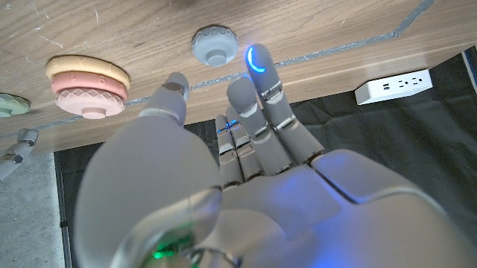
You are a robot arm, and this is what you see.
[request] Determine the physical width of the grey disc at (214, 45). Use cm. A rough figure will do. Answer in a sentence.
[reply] The grey disc at (214, 45) is roughly 6 cm across.
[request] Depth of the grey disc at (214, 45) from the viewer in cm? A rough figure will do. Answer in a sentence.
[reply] The camera sees the grey disc at (214, 45) at a depth of 20 cm.
